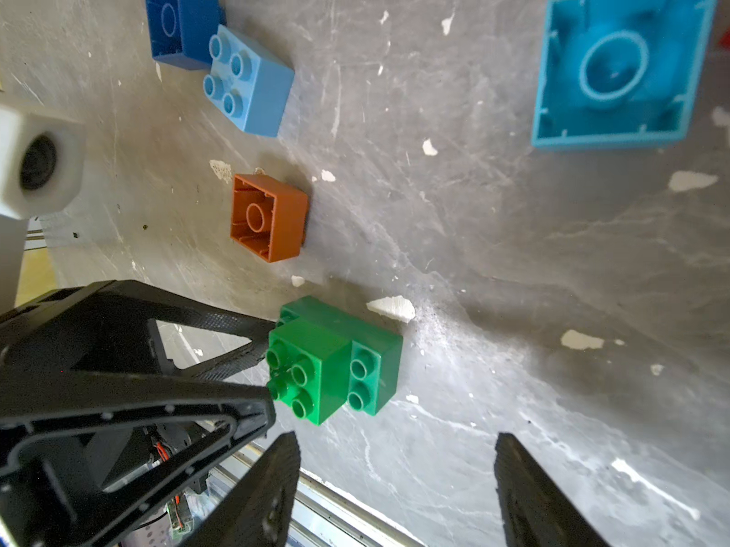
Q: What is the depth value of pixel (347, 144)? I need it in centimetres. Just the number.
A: 14.3
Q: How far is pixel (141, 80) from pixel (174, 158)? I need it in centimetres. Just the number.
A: 5.8
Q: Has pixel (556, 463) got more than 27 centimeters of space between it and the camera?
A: No
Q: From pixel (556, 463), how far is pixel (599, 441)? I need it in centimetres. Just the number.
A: 1.9
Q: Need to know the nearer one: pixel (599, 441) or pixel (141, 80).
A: pixel (599, 441)
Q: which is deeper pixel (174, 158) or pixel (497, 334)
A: pixel (174, 158)
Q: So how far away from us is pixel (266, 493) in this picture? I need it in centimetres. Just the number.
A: 7.6
